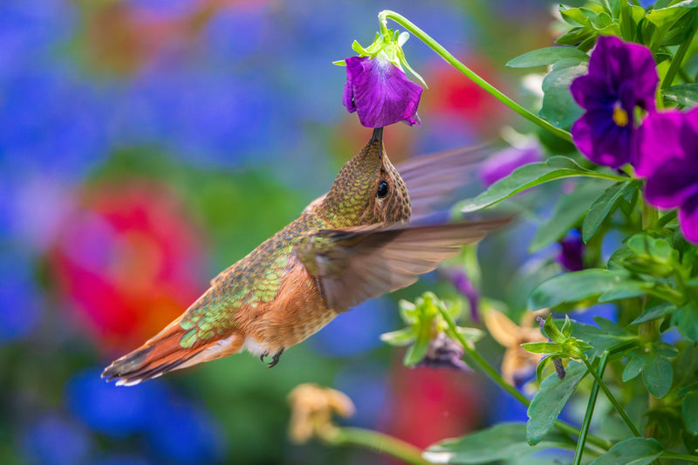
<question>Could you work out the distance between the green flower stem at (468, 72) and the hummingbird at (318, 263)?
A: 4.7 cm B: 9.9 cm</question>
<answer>A</answer>
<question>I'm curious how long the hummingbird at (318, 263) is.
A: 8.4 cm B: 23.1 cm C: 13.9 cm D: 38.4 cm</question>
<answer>A</answer>
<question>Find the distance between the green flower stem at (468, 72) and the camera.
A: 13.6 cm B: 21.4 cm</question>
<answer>B</answer>
